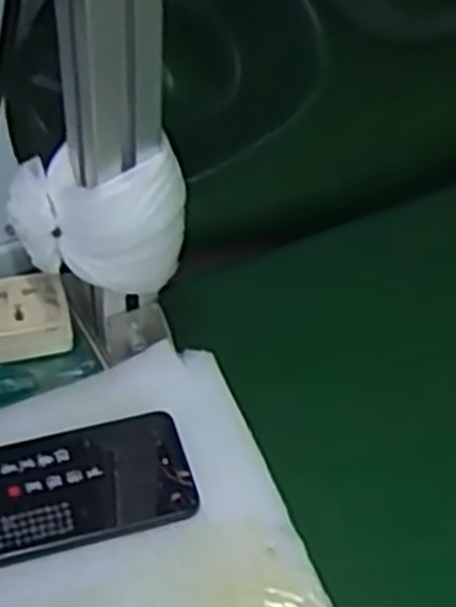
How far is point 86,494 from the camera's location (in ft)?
1.768

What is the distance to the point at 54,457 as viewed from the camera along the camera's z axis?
0.555m

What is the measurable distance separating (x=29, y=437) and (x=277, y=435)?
28.9 cm

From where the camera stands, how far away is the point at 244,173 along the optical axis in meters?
0.765

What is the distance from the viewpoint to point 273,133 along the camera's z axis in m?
0.770

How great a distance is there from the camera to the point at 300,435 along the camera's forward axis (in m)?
0.798

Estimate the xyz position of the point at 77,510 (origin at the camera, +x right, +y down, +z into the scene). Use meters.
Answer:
(-0.089, 0.123, 0.532)

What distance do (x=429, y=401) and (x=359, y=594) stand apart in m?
0.188

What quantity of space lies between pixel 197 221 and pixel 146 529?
310mm

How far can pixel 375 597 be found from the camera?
2.612ft

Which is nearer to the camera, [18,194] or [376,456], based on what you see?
[18,194]

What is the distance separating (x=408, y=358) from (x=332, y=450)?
10.5 cm

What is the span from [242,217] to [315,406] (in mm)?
174

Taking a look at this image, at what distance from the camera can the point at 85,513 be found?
0.532 metres

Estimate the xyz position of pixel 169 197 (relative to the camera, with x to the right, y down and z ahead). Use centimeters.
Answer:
(-3.3, -5.9, 52.9)

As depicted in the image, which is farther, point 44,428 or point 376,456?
point 376,456

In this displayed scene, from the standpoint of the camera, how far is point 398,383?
77.6cm

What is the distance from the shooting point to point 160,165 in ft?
1.703

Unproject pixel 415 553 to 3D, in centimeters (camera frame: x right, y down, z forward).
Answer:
(16.6, 22.0, 78.8)

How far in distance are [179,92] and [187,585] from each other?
17.60 inches
